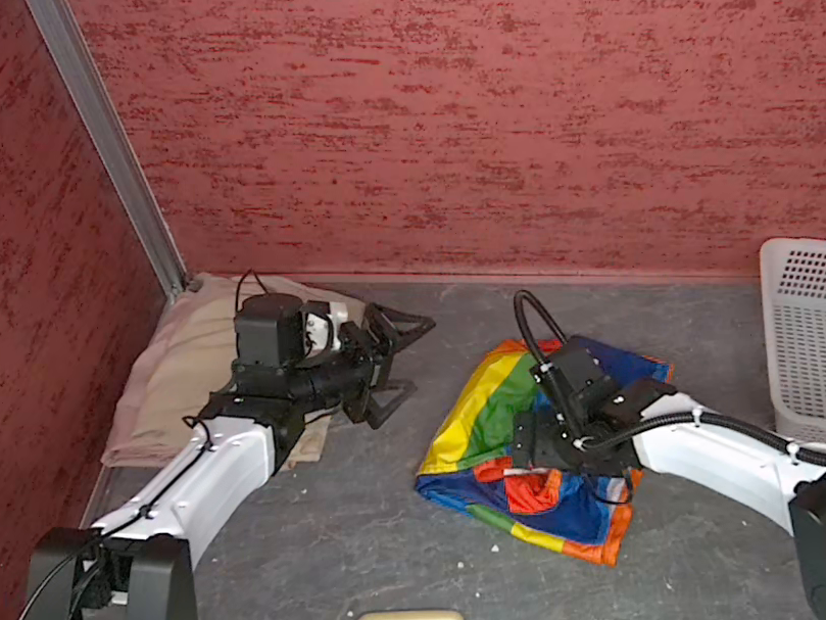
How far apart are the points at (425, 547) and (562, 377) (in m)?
0.328
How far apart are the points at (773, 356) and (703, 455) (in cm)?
45.7
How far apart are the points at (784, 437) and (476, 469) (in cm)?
44.7
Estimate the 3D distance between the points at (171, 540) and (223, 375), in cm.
59.6
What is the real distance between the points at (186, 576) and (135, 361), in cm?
72.6
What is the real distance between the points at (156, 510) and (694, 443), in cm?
41.9
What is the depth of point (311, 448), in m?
1.006
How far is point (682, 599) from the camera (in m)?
0.902
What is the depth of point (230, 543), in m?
0.939
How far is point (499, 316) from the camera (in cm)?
121.2
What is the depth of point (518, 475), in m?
0.969
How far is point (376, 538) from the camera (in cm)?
94.8
